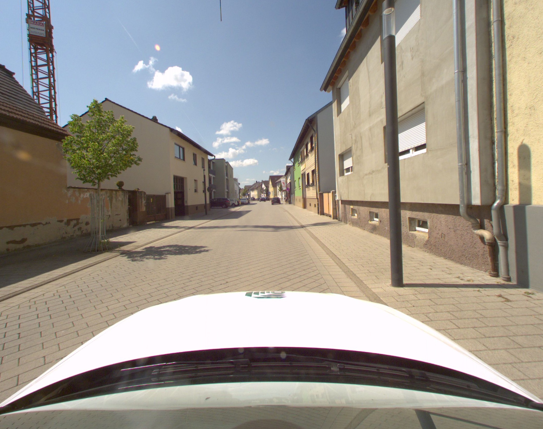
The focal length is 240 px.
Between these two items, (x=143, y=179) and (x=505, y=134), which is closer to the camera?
(x=505, y=134)

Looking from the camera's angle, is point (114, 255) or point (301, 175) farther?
point (301, 175)

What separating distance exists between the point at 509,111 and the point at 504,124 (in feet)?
0.66

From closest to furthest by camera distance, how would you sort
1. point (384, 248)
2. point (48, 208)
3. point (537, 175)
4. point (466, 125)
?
point (537, 175), point (466, 125), point (384, 248), point (48, 208)

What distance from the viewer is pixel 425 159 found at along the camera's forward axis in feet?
17.8

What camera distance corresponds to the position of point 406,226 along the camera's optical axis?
6.67 m

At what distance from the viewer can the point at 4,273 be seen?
5.24 m

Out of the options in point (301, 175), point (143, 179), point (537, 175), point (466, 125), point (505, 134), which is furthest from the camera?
point (301, 175)

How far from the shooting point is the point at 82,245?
27.4 ft

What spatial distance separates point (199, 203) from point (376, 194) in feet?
72.0

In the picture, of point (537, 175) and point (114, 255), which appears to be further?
point (114, 255)

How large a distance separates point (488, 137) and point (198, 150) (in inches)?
1031

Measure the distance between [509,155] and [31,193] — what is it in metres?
12.7

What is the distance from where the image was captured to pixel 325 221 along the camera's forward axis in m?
13.4

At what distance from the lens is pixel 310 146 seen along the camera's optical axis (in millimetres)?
21054

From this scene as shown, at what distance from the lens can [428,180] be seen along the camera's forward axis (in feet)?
17.7

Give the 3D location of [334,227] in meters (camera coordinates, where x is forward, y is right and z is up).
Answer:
(10.95, 2.74, -0.53)

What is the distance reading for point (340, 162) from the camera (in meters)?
12.1

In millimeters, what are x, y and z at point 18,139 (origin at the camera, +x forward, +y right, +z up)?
(7641, -8416, 2457)

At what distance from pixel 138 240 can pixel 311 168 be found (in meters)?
15.1

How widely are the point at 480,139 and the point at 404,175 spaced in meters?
2.20

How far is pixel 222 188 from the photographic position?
176 feet

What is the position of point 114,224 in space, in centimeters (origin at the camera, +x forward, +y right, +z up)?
(1257, -828, -49)
